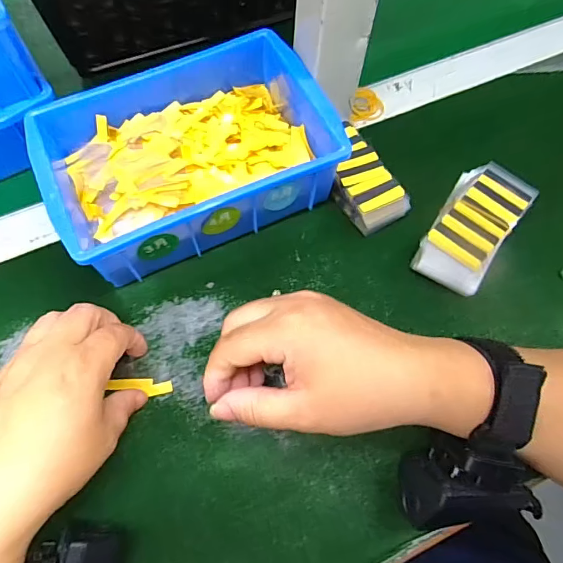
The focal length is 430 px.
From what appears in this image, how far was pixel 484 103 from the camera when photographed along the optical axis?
1.267 ft

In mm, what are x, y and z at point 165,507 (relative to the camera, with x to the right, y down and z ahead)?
(-70, 135, 251)

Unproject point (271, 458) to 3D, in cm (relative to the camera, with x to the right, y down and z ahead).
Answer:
(-0.6, 11.2, 26.7)

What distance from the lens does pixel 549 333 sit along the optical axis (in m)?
0.31

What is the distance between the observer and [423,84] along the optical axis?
1.339 feet

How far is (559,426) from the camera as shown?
22.0 cm

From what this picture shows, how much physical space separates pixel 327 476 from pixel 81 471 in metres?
0.14

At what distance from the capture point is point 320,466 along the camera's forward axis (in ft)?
0.87

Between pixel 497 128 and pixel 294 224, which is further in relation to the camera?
pixel 497 128

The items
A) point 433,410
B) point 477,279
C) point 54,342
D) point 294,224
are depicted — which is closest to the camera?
point 433,410

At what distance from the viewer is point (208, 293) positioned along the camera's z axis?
1.031 feet

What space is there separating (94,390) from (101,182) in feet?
0.54

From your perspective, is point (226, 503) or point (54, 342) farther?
point (226, 503)

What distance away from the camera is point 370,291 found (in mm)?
318

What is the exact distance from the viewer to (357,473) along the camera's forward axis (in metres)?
0.26

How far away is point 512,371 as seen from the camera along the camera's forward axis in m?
0.20

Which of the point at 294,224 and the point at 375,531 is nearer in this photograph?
the point at 375,531

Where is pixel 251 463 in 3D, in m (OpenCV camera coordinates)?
(-0.019, 0.114, 0.265)

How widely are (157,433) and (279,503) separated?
0.287ft

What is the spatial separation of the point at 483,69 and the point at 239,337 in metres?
0.37

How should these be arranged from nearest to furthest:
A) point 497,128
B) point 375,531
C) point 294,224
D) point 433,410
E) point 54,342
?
1. point 433,410
2. point 54,342
3. point 375,531
4. point 294,224
5. point 497,128

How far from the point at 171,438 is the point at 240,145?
215 mm

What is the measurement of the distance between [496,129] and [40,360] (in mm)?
390
